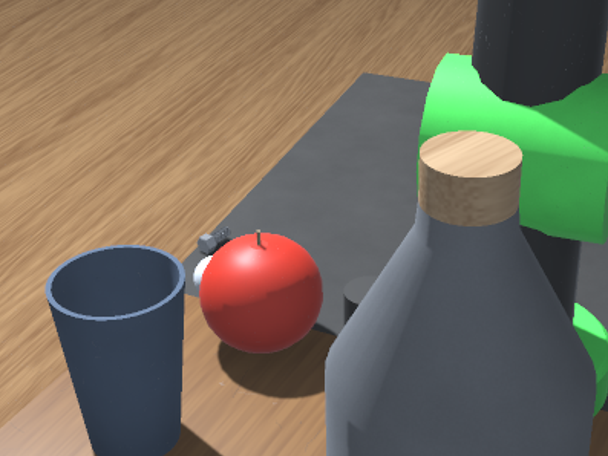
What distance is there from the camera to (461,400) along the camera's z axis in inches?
13.03

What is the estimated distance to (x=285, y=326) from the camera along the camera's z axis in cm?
72.8

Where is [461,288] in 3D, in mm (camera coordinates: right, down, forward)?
(46, 18, 329)

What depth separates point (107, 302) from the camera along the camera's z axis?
0.685 m

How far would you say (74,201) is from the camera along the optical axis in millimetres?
2206

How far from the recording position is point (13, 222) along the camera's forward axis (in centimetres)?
214.3

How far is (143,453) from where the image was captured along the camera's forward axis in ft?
2.209

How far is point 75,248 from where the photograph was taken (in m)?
2.057

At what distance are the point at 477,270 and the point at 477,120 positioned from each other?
11.47 inches

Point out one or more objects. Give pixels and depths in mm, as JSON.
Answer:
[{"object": "cup", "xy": [123, 349], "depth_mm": 624}, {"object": "bottle", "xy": [458, 395], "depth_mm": 331}]

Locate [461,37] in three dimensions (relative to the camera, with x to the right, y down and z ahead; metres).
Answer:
(0.403, -0.488, 2.891)

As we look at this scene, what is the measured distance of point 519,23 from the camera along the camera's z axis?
1.944ft
